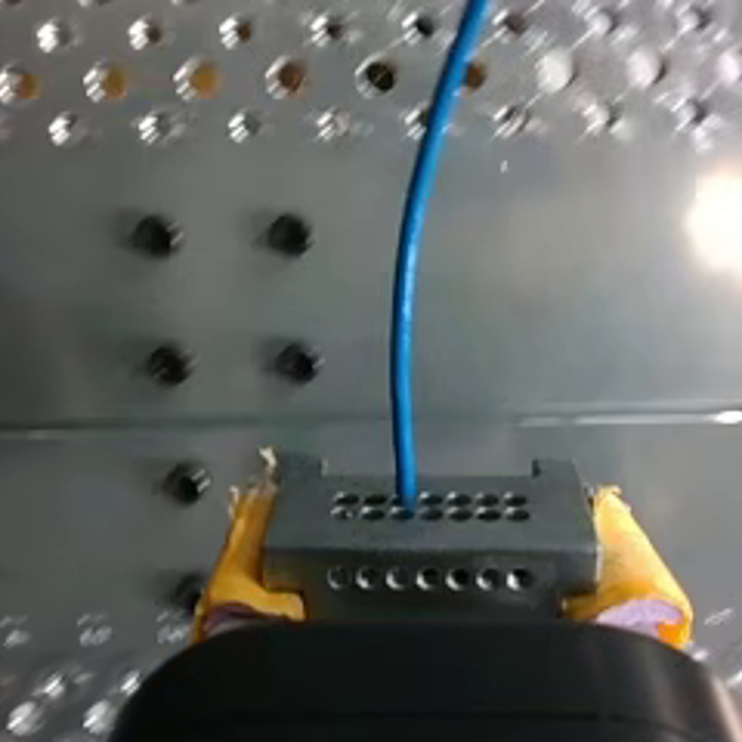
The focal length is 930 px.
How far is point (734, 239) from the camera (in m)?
0.218
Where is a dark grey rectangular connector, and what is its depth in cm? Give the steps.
Position in the image: (480, 554)
Edges: (267, 536), (595, 543)
Size in the image = sqrt((595 - 267)^2 + (543 - 536)^2) = 328 px
Actual size ≈ 4.1 cm
Distance = focal length * actual size / size in the image = 930 * 4.1 / 328 = 11.6 cm
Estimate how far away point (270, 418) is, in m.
0.226
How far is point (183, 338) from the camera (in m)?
0.221
